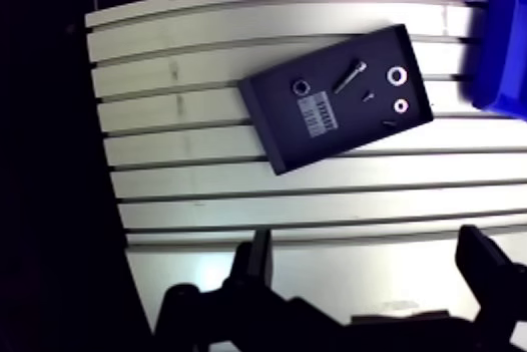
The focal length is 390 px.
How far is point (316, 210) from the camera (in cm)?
52.7
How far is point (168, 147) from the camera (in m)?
0.494
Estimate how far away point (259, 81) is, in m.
0.455
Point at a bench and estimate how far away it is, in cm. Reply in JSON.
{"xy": [327, 201], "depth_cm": 52.3}
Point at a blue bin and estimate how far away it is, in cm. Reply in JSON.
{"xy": [496, 71], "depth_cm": 39.4}
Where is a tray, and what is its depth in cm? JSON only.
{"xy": [286, 145], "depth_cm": 48.6}
